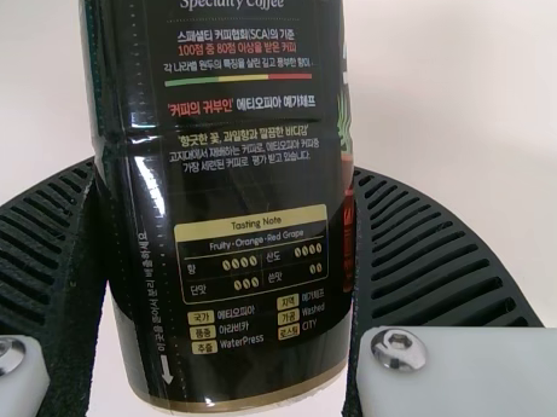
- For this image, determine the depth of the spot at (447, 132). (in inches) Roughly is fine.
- 9 inches.
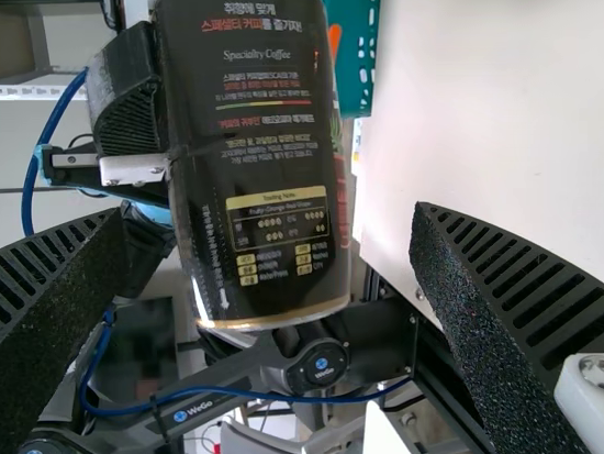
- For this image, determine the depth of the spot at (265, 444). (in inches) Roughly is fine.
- 56 inches.
